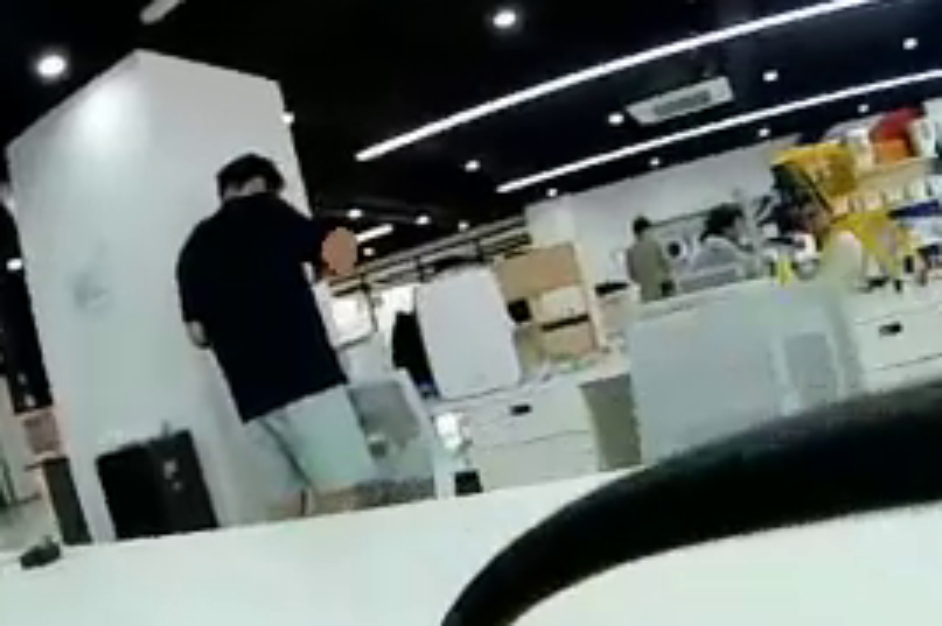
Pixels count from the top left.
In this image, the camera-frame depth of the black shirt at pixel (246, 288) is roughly 2.37 m.
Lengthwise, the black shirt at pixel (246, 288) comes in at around 0.71 m.
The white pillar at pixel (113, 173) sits 2.86 m from the camera.
